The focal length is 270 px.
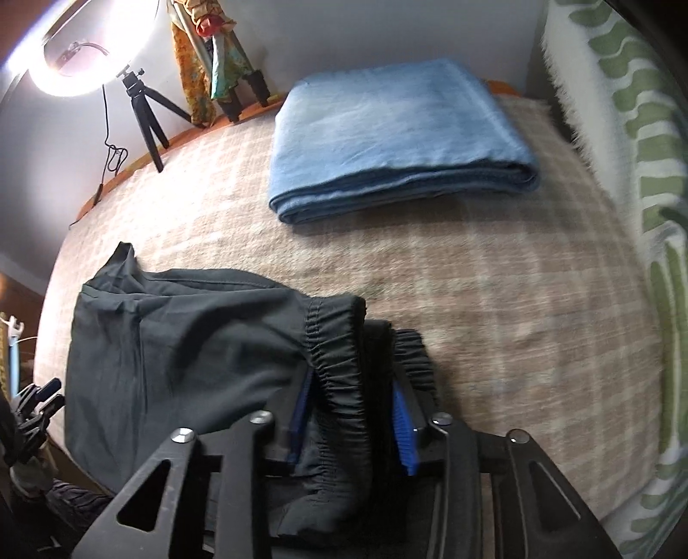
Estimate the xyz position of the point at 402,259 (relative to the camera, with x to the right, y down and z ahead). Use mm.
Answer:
(43, -29, 199)

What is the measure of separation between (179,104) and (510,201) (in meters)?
0.525

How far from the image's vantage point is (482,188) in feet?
0.614

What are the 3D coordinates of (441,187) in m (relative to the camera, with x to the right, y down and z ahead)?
(0.076, -0.087, 0.190)

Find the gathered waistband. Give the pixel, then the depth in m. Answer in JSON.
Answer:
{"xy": [340, 366], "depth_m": 0.106}

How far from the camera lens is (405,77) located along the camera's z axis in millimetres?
238

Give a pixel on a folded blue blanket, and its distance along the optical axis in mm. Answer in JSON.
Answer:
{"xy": [400, 138], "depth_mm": 201}

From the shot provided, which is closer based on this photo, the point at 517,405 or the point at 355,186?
the point at 517,405

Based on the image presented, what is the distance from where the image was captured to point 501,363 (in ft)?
0.515

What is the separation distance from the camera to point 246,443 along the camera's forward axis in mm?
63

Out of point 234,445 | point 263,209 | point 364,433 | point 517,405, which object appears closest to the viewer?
point 234,445

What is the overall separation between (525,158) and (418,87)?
0.505 feet

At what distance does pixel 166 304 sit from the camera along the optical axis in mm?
192

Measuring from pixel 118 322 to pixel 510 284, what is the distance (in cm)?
36.1

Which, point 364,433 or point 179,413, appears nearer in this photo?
point 364,433

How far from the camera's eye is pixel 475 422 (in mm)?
146

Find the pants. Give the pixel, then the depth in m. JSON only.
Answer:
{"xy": [181, 344], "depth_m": 0.175}

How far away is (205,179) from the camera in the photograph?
0.288 m

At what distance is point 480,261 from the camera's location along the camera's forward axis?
187mm

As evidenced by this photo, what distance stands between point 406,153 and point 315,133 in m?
0.095
